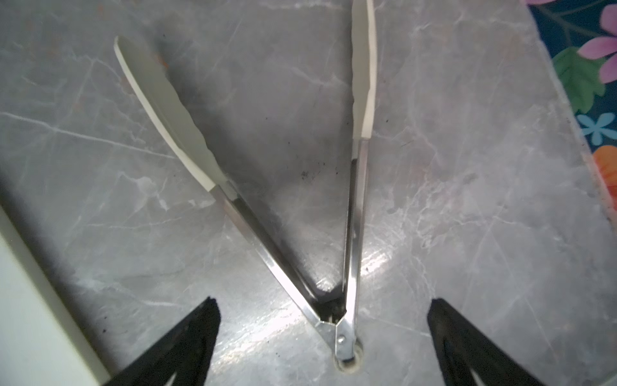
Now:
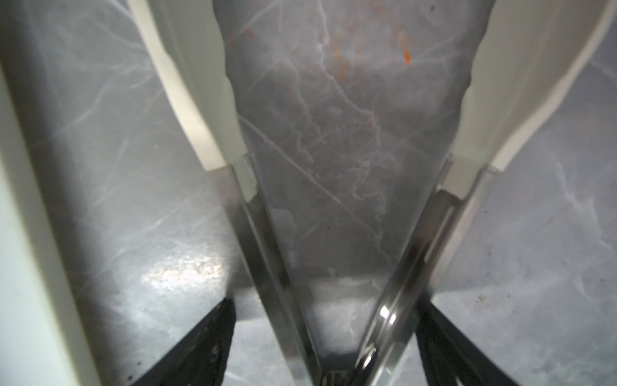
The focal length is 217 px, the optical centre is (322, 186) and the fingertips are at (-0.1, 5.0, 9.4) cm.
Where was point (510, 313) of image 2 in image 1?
[335, 175]
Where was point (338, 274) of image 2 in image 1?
[197, 202]
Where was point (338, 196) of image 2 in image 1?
[169, 154]
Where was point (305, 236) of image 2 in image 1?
[164, 187]
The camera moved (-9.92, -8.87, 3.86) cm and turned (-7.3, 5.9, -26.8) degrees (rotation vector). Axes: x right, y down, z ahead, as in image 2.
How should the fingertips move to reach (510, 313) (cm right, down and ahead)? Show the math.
Match in image 1: (335, 175)
Lens distortion: small
Without the rotation = (335, 175) rotated by (7.3, -5.9, 26.8) degrees = (323, 150)
Disparity in x = 323 - 510 = -187 px
Pixels from centre = 323 - 322 = 1 px
Depth = (focal length * move right - pixels from centre * move ahead) / disparity = (217 * (-9.92) - 1 * 3.86) / (-187) = (-2152.64 - 3.86) / (-187) = -2156.5 / (-187) = 11.5 cm
Right of the camera: about 10.0 cm
Down from the camera: about 6.3 cm
From the fingertips = (right, down, depth) - fingertips = (10.0, 6.3, 11.5) - (-0.1, 5.0, 9.4) = (10.1, 1.3, 2.1) cm
Is that point where the fingertips would close? no
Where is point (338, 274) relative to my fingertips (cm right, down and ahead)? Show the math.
Match in image 1: (197, 202)
Lens distortion: small
Without the rotation = (197, 202) rotated by (7.3, -5.9, 26.8) degrees = (177, 107)
Disparity in y = 107 - 274 = -167 px
Pixels from centre = 107 - 186 = -79 px
Depth = (focal length * move down - pixels from centre * move ahead) / disparity = (217 * (-8.87) - (-79) * 3.86) / (-167) = (-1924.79 - (-304.94)) / (-167) = -1619.85 / (-167) = 9.7 cm
Right of the camera: about 0.7 cm
Down from the camera: about 3.7 cm
From the fingertips = (right, down, depth) - fingertips = (0.7, 3.7, 9.7) - (-0.1, 5.0, 9.4) = (0.8, -1.3, 0.3) cm
Is that point where the fingertips would close? maybe
